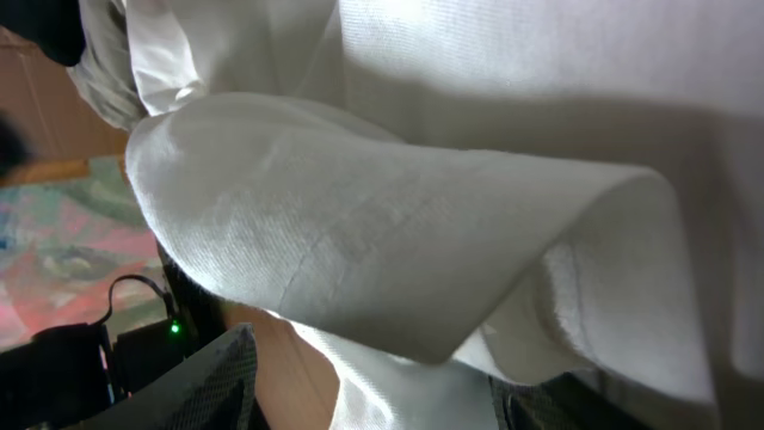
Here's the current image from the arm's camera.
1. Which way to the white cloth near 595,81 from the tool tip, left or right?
Right, I think.
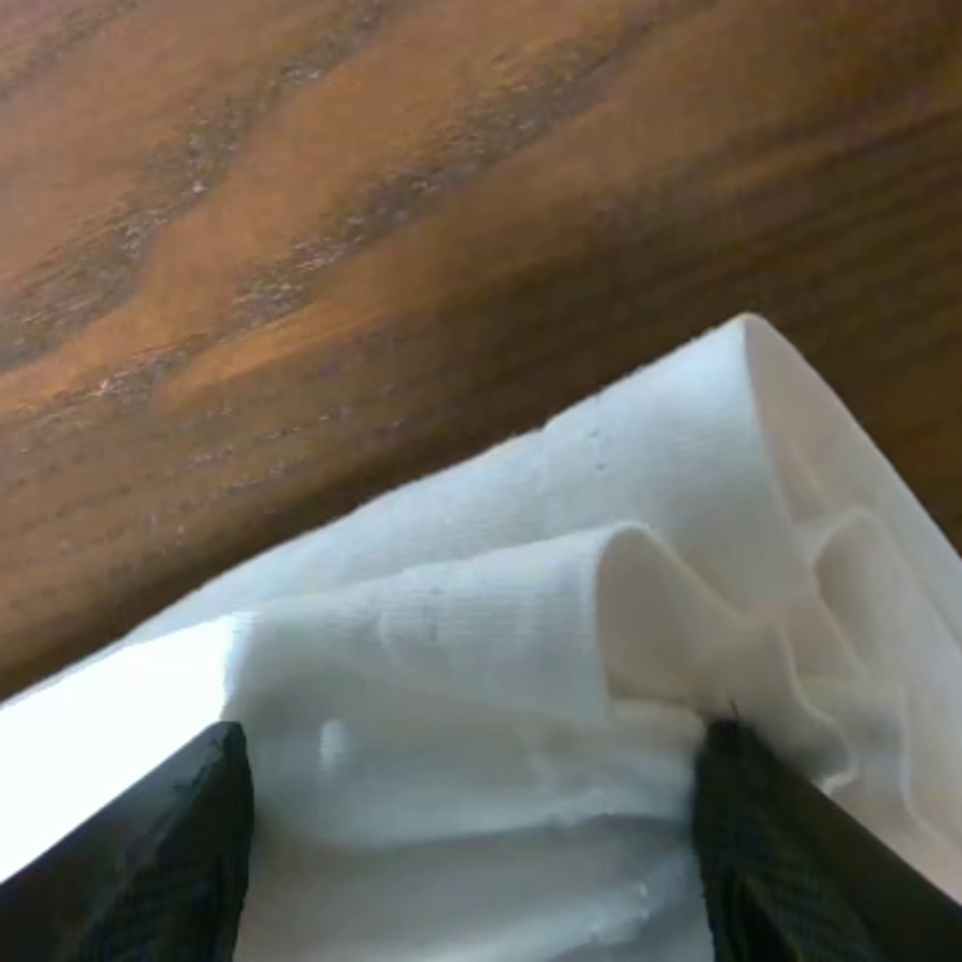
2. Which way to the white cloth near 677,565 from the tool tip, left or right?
Right, I think.
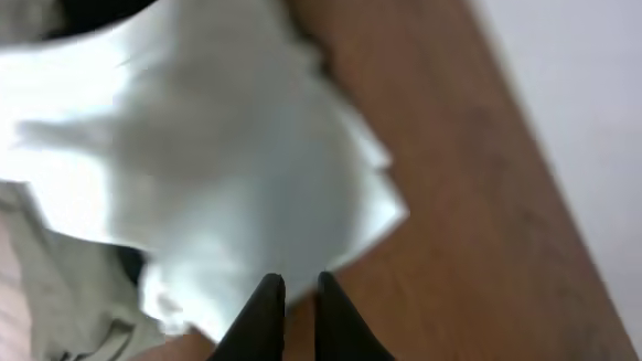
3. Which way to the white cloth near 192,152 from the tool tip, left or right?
Left, I think.
